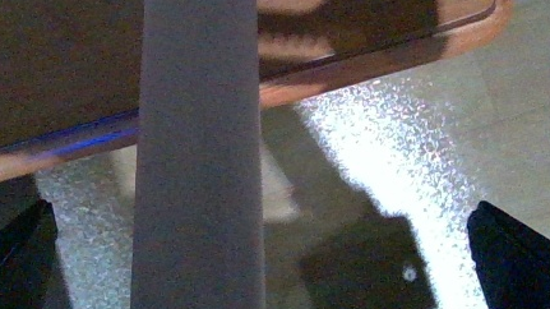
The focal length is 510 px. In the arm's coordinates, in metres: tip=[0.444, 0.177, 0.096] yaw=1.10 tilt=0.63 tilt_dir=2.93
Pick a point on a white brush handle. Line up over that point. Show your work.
White brush handle: pixel (194, 115)
Going straight down, the gripper lands at: (256, 220)
Gap right in the picture ≈ -0.012 m
Gap up in the picture ≈ 0.021 m
Picture right, in the arm's axes = (cos(yaw), sin(yaw)) = (cos(1.10), sin(1.10)) = (0.454, 0.891)
Picture up, in the arm's axes = (-sin(yaw), cos(yaw)) = (-0.891, 0.454)
Move = gap right × picture right + gap up × picture up = -0.012 × (0.454, 0.891) + 0.021 × (-0.891, 0.454) = (-0.024, -0.001) m
Target = tip + move = (0.444, 0.177) + (-0.024, -0.001) = (0.420, 0.176) m
Length of the move = √((-0.024)² + (-0.001)²) = 0.024 m
Lined up before the move (within 0.02 m)? 0.024 ≥ 0.02, so no
